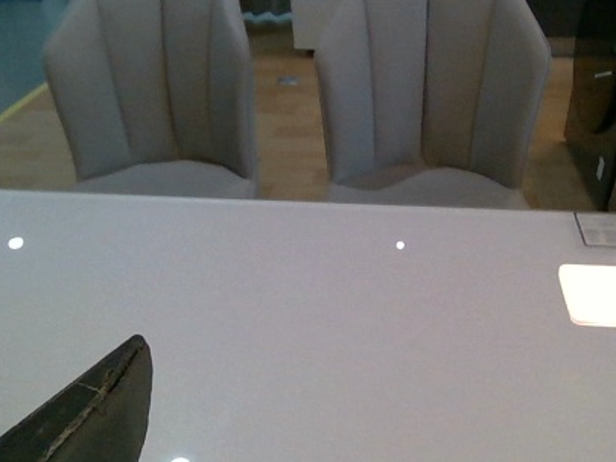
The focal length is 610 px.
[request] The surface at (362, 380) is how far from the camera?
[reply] 545 mm
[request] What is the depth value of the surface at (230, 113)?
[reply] 1335 mm
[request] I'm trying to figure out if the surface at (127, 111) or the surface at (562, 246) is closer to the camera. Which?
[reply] the surface at (562, 246)
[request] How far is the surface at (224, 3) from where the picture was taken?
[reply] 1217 mm
